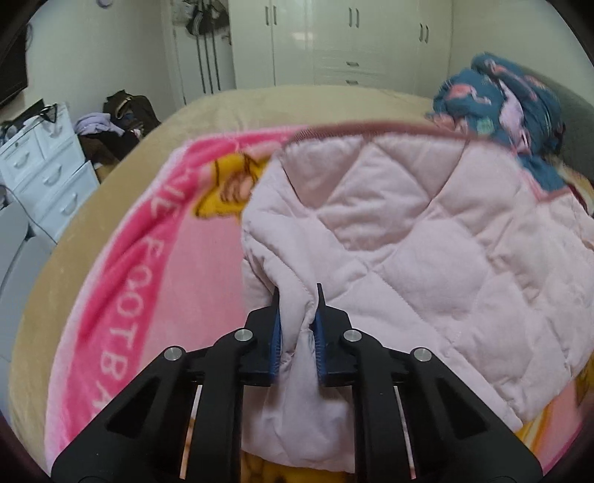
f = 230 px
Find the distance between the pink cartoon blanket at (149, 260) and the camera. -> 259mm.
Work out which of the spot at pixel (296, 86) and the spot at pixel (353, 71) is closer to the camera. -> The spot at pixel (296, 86).
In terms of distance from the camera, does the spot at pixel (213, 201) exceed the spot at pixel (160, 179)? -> No.
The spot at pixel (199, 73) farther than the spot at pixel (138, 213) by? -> 1906mm.
